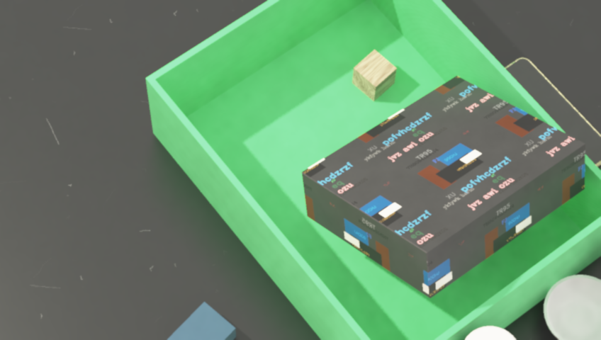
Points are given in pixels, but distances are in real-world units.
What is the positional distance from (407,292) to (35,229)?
39.4 centimetres

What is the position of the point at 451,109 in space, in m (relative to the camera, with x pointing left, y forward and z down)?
(-0.154, 1.590, -0.062)

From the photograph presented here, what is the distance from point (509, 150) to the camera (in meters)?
1.528

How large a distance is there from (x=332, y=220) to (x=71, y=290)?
0.289 m

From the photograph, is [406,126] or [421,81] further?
[421,81]

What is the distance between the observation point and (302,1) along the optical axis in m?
1.669

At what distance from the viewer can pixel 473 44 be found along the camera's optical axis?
161.5 cm

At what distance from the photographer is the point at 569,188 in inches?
60.64

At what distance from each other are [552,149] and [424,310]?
0.219 metres

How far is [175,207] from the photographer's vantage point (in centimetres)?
165.5

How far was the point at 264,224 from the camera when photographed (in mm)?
1524

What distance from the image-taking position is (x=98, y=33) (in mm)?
1748

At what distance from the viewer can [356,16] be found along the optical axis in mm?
1761

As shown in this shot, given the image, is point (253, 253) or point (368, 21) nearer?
point (253, 253)

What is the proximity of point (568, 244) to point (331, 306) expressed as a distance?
0.239 m

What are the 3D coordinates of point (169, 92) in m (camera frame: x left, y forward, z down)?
(0.136, 1.630, -0.081)
